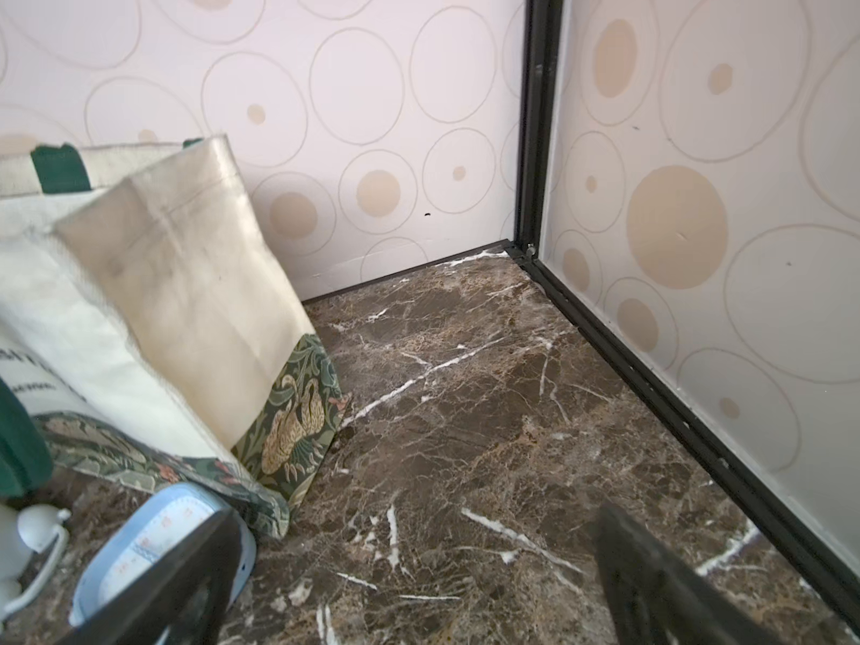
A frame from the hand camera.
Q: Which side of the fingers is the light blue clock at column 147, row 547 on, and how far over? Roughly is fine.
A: Should be 7 in to the left.
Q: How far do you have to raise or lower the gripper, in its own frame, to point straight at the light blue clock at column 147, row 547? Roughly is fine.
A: Move 6 in down.
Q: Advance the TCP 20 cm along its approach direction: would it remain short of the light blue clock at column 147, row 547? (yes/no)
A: no
